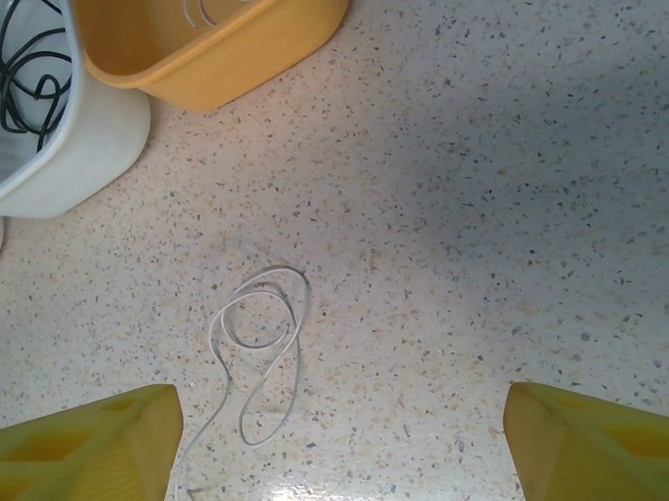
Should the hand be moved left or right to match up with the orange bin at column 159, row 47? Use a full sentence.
To reach the orange bin at column 159, row 47, the hand has to go left.
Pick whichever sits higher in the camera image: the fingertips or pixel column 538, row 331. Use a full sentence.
Pixel column 538, row 331 is higher in the camera image.
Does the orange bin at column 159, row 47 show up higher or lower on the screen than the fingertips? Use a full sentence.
In the frame, the orange bin at column 159, row 47 appears higher than the fingertips.
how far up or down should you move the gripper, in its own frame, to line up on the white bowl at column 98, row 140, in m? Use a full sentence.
The up/down offset of the white bowl at column 98, row 140 from the tool axis, in the tool frame, is 0.025 m up.
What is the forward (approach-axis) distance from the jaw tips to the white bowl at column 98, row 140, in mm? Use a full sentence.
Moving straight along its axis, the tool tip reaches the level of the white bowl at column 98, row 140 after 184 mm.
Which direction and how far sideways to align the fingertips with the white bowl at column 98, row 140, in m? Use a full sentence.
Relative to the jaws, the side-to-side position of the white bowl at column 98, row 140 is 0.147 m to the left.
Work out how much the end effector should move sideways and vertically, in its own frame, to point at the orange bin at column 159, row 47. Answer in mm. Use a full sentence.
Aligning the claw with the orange bin at column 159, row 47 in the gripper's own frame takes 128 mm to the left and 77 mm up.
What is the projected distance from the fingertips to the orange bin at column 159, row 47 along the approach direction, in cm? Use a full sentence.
Only counting the approach direction, the orange bin at column 159, row 47 is forward of the fingertip plane by 25.4 cm.
